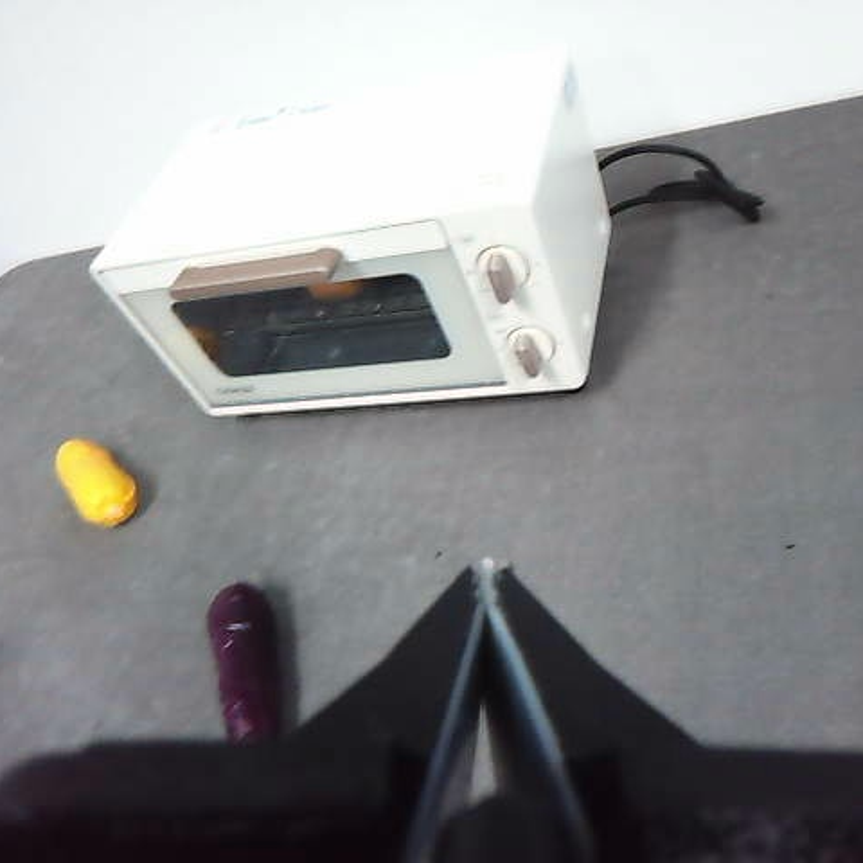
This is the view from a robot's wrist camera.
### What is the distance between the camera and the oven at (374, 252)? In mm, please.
Relative to the camera, the oven at (374, 252) sits at a depth of 563 millimetres.

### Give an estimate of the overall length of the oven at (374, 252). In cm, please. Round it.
From one end to the other, the oven at (374, 252) is roughly 40 centimetres.

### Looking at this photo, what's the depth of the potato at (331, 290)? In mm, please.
From where the picture was taken, the potato at (331, 290) is about 602 millimetres away.

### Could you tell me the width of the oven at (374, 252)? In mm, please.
Measured across, the oven at (374, 252) comes to 252 millimetres.

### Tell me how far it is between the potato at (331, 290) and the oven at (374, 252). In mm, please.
A string stretched from the potato at (331, 290) to the oven at (374, 252) would measure 58 millimetres.

